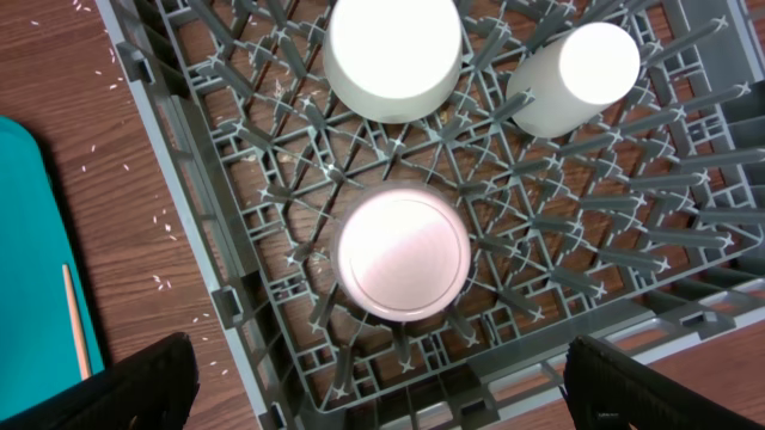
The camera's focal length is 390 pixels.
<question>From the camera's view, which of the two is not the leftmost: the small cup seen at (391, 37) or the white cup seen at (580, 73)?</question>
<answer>the white cup</answer>
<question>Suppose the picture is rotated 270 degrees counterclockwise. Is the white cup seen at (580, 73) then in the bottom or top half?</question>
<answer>bottom</answer>
